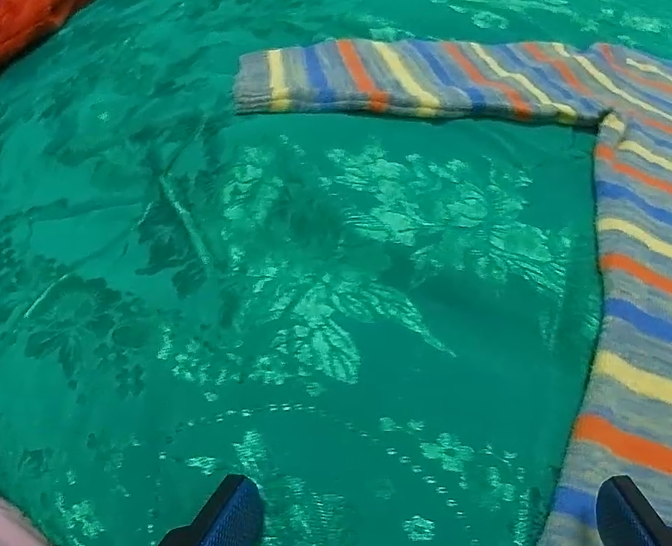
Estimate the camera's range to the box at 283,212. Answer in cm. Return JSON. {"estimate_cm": null}
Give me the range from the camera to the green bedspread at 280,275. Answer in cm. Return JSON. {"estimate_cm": 18.4}
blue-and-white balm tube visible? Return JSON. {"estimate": false}
